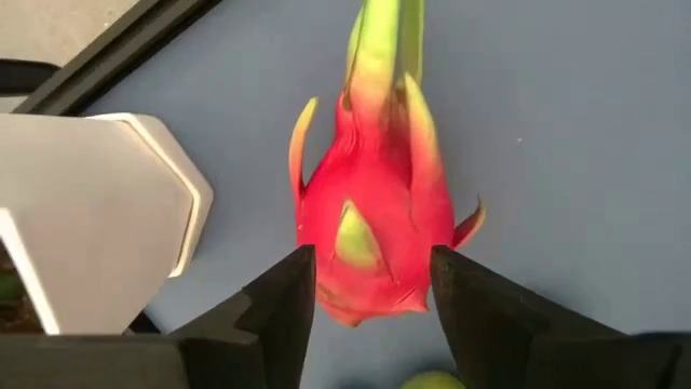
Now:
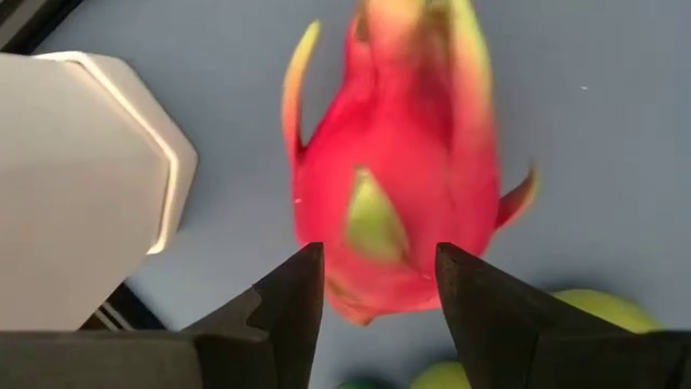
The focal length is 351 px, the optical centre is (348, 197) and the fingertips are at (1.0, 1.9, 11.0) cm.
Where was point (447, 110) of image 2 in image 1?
[408, 159]
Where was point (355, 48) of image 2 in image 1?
[342, 115]
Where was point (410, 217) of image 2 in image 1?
[384, 238]
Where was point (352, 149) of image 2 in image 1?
[340, 187]
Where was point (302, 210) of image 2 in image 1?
[303, 233]
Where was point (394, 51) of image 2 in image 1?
[370, 118]
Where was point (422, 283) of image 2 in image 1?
[396, 288]
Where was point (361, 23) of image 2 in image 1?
[346, 98]
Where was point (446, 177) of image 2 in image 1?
[409, 208]
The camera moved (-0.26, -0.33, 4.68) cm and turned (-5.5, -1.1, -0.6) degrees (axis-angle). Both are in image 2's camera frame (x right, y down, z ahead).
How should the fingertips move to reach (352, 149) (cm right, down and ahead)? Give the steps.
Same point in image 1: (340, 187)
Lens distortion: small
Without the rotation = (340, 187) rotated by (5.5, 1.1, 0.6) degrees = (347, 153)
Shift in x = 347 - 352 = -5 px, too small to triangulate
Estimated depth ~ 11.8 cm
Right of the camera = (x - centre x) * depth / focal length = (352 - 348) * 11.8 / 351 = 0.1 cm
Down from the camera = (y - centre y) * depth / focal length = (149 - 197) * 11.8 / 351 = -1.6 cm
Offset = (right, down, depth) - fingertips = (0.1, -1.6, 11.8) - (1.0, 1.9, 11.0) = (-0.9, -3.5, 0.8) cm
If I closed now, would that point be between the fingertips? no
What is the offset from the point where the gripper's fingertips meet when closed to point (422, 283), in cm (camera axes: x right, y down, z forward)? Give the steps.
Same point in image 1: (396, 288)
Lens distortion: small
Without the rotation = (396, 288) rotated by (5.5, 1.1, 0.6) degrees = (401, 254)
Shift in y = 254 - 283 = -29 px
Pixels from centre = 254 - 197 = 57 px
Depth = (focal length * move down - pixels from centre * move ahead) / shift = (351 * (-0.33) - 57 * 4.68) / (-29) = (-115.83 - 266.76) / (-29) = -382.59 / (-29) = 13.2 cm
Right of the camera = (x - centre x) * depth / focal length = (422 - 348) * 13.2 / 351 = 2.8 cm
Down from the camera = (y - centre y) * depth / focal length = (283 - 197) * 13.2 / 351 = 3.2 cm
Offset = (right, down, depth) - fingertips = (2.8, 3.2, 13.2) - (1.0, 1.9, 11.0) = (1.8, 1.3, 2.2) cm
If I closed now, would that point be between the fingertips? no
